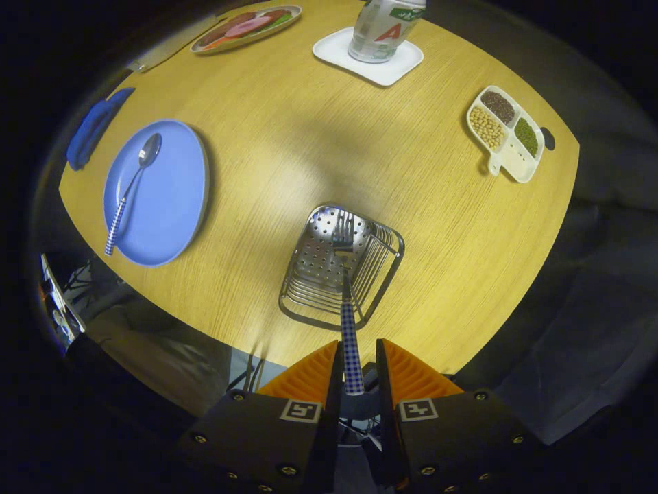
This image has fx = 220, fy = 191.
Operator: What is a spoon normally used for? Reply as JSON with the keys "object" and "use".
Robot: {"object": "spoon", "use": "scooping, stirring and eating food"}
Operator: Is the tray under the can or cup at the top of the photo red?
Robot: No, that tray is white.
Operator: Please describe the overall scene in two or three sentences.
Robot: A gripper with orange and black fingers is working over a light wooden table, seen through a wide fisheye view. Around the tabletop are tableware, a metal wire rack, a divided dish of grains or beans, and a can or cup on a white tray. The area around the table is mostly dark.
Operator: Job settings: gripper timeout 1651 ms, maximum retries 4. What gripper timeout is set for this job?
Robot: 1651 ms
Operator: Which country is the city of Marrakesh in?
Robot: Marrakesh is in Morocco.
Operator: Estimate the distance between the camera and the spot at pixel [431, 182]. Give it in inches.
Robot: 9.5 in
